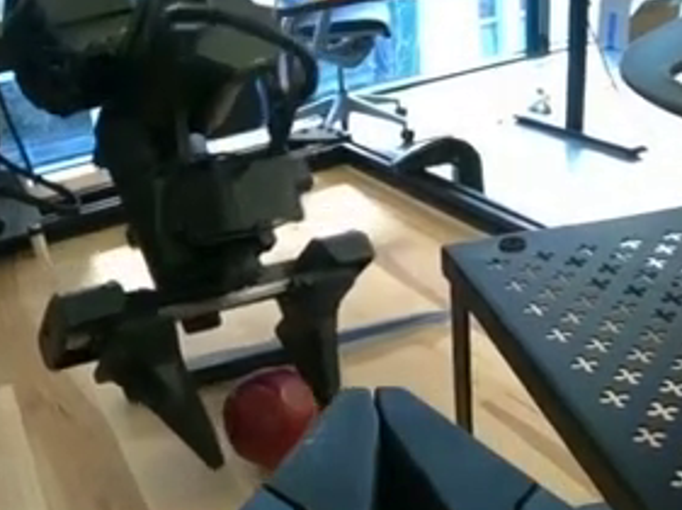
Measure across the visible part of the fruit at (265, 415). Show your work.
Real size: about 4.9 cm
Opposite edges: (232, 449), (303, 378)
Size in pixels = sqrt((303 - 232)^2 + (449 - 378)^2) = 100 px
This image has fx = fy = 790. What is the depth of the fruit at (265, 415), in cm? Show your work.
Distance from the camera = focal length * real size / size in pixels = 790 * 4.9 / 100 = 38.7 cm
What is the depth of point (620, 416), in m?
0.185
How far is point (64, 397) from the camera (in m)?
0.475
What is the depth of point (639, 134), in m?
3.453
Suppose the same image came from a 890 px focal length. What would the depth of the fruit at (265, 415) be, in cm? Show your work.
Distance from the camera = focal length * real size / size in pixels = 890 * 4.9 / 100 = 43.6 cm
